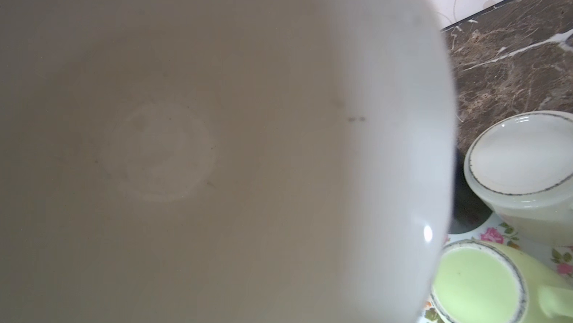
I want to add a text label beside the white mug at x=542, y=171 on its side away from the gripper. Should it go to the right or left of the white mug? Answer: right
Someone facing the camera is told to glance toward the white mug. With 12 o'clock straight ahead, should they glance nearer 3 o'clock or 9 o'clock? Answer: 9 o'clock
